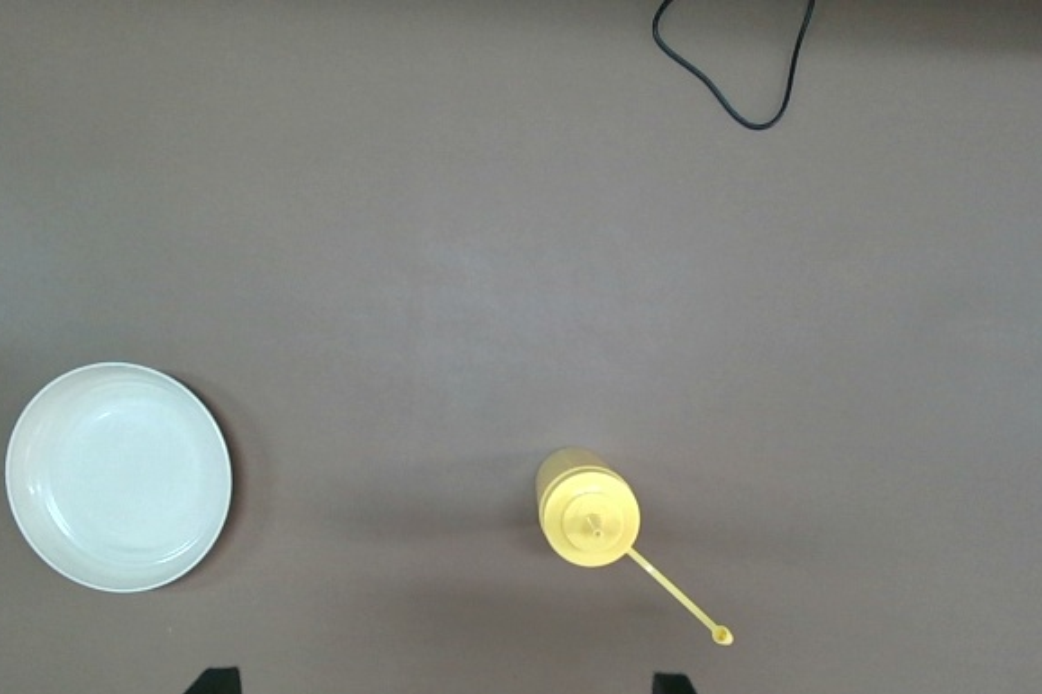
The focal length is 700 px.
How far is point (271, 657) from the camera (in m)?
0.62
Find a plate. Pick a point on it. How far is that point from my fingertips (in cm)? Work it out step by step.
Where the fingertips would meet: pixel (452, 689), depth ≈ 16.4 cm
Plate: pixel (119, 478), depth ≈ 61.0 cm
Ahead = object depth - fingertip depth = 61.0 - 16.4 = 44.6 cm
Right of the fingertips ≈ -32.2 cm
Down from the fingertips ≈ -2.2 cm
Total distance = sqrt(ahead^2 + right^2 + down^2) = sqrt(44.6^2 + (-32.2)^2 + (-2.2)^2) = 55.1 cm
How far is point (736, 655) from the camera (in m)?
0.61
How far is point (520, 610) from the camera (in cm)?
61.3
